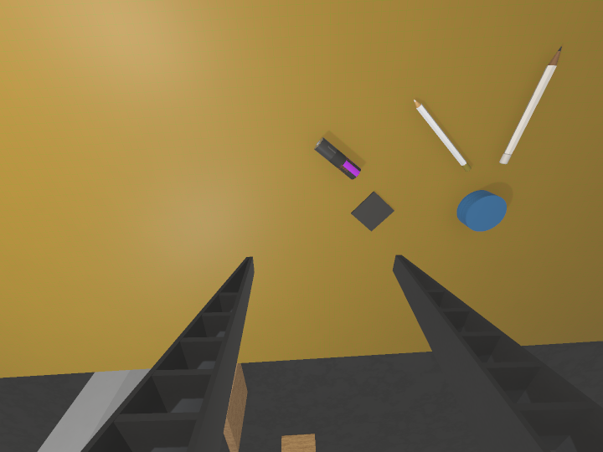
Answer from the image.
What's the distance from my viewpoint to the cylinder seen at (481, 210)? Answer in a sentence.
It's roughly 35.1 cm from the lens.
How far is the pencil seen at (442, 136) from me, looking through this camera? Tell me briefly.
Looks like 32.0 cm.
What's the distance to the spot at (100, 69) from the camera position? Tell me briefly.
Somewhere near 28.3 cm.
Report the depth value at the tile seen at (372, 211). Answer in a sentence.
It's roughly 36.9 cm from the lens.
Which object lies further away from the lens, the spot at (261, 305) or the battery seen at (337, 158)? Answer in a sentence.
The spot at (261, 305) is the more distant one.
